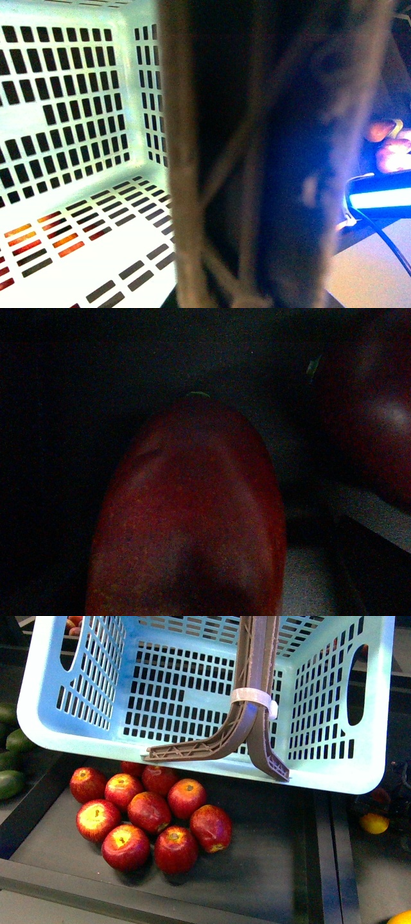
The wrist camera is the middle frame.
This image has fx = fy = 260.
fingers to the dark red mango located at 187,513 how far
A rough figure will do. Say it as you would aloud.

four centimetres

